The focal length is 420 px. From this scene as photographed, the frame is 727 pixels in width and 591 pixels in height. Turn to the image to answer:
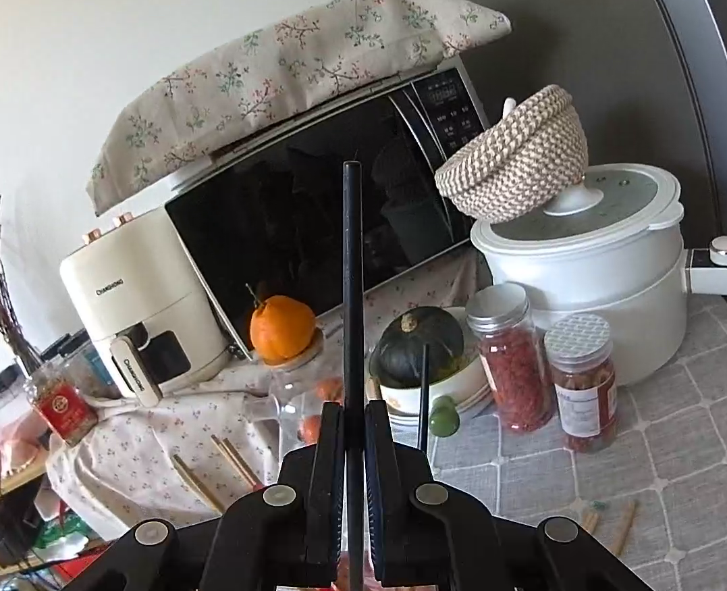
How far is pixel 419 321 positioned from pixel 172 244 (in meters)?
0.409

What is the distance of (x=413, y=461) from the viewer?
89mm

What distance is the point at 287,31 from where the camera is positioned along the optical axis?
44.2 centimetres

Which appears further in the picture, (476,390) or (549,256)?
(476,390)

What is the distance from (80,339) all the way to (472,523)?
0.835 meters

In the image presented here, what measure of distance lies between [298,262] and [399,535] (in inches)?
19.91

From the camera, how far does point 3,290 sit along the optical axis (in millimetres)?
683

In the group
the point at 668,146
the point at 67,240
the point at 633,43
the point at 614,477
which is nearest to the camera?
the point at 614,477

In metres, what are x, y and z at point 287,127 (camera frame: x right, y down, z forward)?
(-0.097, -0.219, 0.503)

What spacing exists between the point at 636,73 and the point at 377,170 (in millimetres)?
390

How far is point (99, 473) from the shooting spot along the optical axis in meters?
0.570

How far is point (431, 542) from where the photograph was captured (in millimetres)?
65

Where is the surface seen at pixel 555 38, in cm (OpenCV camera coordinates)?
(29.7, -40.0, 50.5)

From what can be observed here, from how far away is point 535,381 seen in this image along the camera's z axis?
36.4 centimetres

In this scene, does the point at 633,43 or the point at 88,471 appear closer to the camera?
the point at 633,43

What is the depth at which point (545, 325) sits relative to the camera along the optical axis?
357mm

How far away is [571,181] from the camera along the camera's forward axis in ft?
1.127

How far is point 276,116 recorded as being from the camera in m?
0.477

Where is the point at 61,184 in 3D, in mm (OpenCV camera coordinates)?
(-666, -251, 721)

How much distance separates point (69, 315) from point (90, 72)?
55.9 cm

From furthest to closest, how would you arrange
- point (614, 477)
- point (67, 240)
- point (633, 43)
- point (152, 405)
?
1. point (67, 240)
2. point (152, 405)
3. point (633, 43)
4. point (614, 477)

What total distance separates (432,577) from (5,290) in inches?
40.94

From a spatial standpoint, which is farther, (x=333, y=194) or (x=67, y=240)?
(x=67, y=240)
